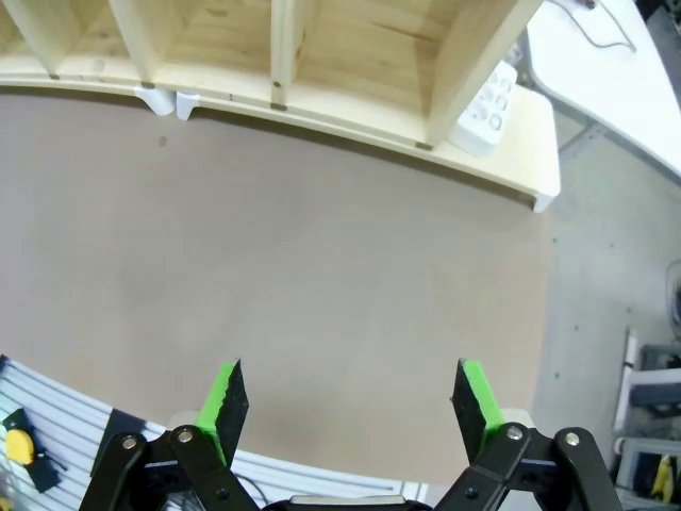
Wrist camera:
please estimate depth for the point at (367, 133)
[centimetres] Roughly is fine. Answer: Looks like 47 centimetres.
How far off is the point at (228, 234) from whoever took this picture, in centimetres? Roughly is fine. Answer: The camera is 47 centimetres from the point at (228, 234).
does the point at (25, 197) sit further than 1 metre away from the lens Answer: No.
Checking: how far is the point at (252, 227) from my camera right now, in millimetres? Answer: Somewhere near 474 millimetres.
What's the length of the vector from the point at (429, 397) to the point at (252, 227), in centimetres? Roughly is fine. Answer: It's about 31 centimetres.
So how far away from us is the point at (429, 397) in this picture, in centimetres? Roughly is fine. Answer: 45 centimetres.
